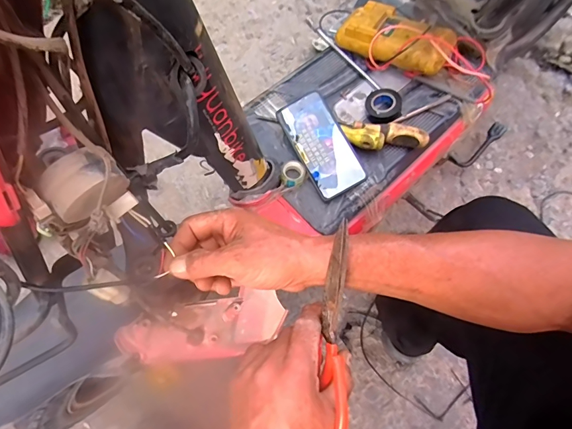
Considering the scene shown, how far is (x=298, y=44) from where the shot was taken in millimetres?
1168

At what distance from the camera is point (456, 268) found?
32.3 centimetres

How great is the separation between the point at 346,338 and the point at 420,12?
2.255ft

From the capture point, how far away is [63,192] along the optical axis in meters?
0.221

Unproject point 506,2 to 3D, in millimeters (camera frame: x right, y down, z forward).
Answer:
(355, -341, 606)

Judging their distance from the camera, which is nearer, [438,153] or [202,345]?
[202,345]

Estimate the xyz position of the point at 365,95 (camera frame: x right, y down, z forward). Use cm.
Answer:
(13.5, -20.1, 63.5)

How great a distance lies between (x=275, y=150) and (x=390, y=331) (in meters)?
0.442

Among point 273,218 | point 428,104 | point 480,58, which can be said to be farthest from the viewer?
point 480,58

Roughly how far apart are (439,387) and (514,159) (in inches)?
25.61

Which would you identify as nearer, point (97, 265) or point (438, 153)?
point (97, 265)

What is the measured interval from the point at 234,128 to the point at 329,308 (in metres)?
0.202

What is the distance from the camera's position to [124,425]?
0.792 metres

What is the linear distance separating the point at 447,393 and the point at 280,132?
25.55 inches

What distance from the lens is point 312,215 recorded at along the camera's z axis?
56.0cm

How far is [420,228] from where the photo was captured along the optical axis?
3.045ft

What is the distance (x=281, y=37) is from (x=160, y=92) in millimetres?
1017

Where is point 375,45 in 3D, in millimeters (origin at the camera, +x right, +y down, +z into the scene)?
(152, -287, 637)

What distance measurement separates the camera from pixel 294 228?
54.2 centimetres

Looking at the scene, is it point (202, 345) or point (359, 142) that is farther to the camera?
point (359, 142)

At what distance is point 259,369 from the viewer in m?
0.302

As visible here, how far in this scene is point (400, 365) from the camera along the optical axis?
819 millimetres

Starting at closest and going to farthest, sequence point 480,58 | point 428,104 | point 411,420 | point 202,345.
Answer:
point 202,345 → point 428,104 → point 480,58 → point 411,420
